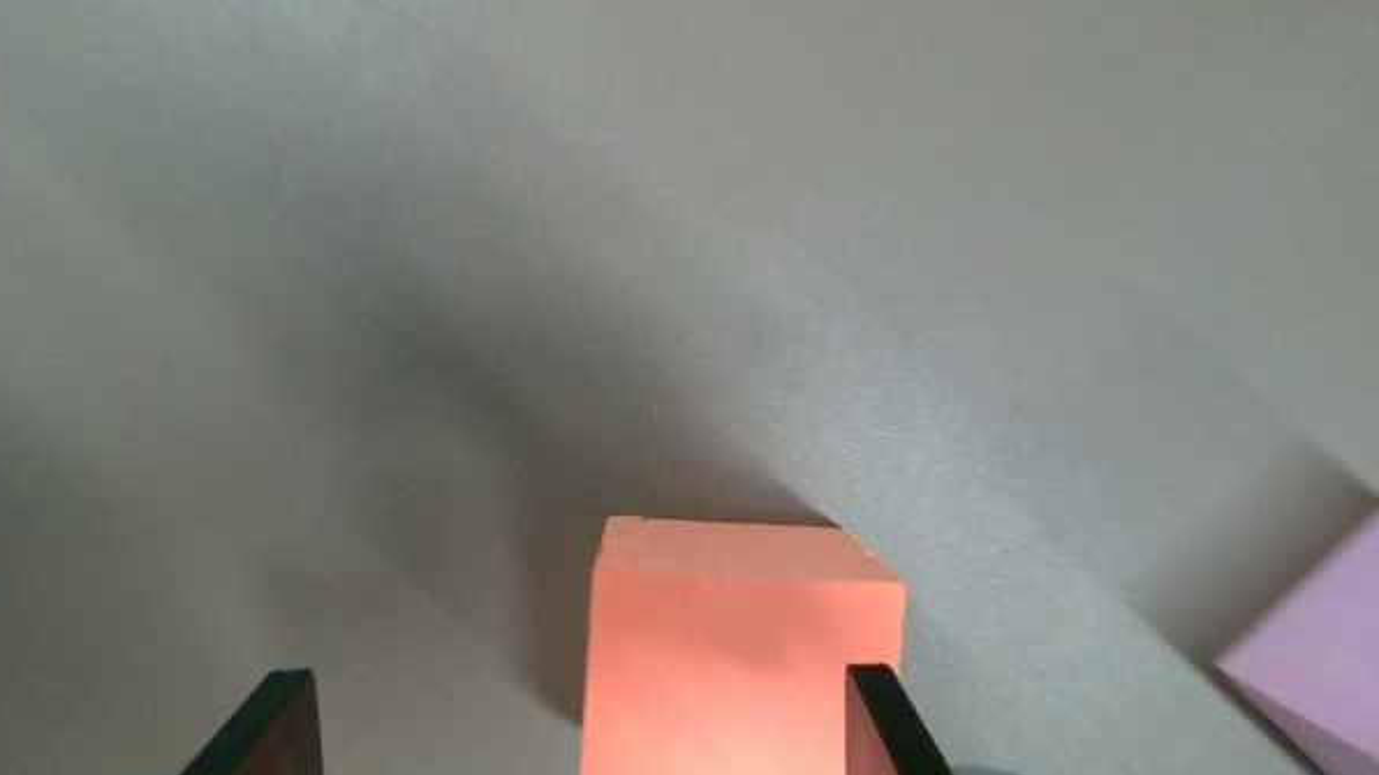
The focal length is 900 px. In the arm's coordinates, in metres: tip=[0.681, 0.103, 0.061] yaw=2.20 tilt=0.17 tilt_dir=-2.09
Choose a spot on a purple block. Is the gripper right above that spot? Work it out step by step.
Purple block: pixel (1303, 662)
Where the gripper would land: (593, 659)
Offset right in the picture ≈ 0.162 m
Offset up in the picture ≈ -0.014 m
Picture right, in the arm's axes = (cos(yaw), sin(yaw)) = (cos(2.20), sin(2.20)) = (-0.589, 0.808)
Picture up, in the arm's axes = (-sin(yaw), cos(yaw)) = (-0.808, -0.589)
Move = offset right × picture right + offset up × picture up = 0.162 × (-0.589, 0.808) + (-0.014) × (-0.808, -0.589) = (-0.084, 0.139) m
New position = tip + move = (0.681, 0.103) + (-0.084, 0.139) = (0.597, 0.242) m
Distance to move = √((-0.084)² + 0.139²) = 0.162 m
Lined up (within 0.02 m)? 0.162 ≥ 0.02, so no
